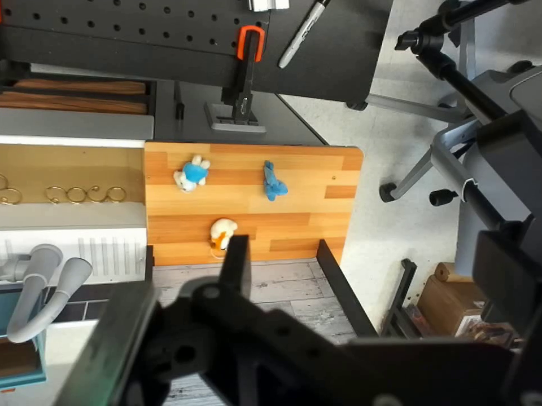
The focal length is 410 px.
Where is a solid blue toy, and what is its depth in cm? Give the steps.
Location: (275, 188)
Endpoints: (264, 167), (278, 195)
Size in the image = √((278 − 264)² + (195 − 167)²) = 31 px
True size ≈ 5.8 cm
Depth = focal length × true size ÷ size in the image = 410 × 5.8 ÷ 31 = 76.7 cm
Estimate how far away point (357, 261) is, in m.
1.653
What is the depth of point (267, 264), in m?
0.843
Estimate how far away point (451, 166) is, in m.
0.909
